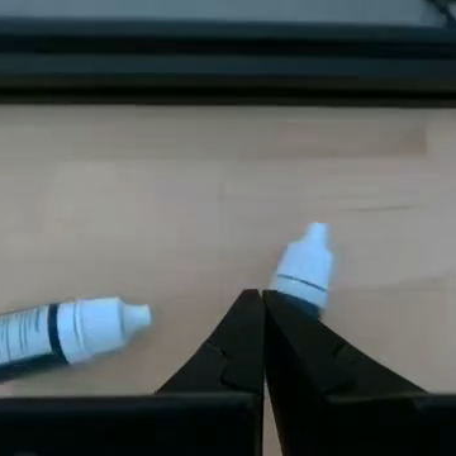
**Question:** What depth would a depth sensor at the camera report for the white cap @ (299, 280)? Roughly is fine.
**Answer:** 12cm

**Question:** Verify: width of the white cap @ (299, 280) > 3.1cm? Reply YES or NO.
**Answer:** NO

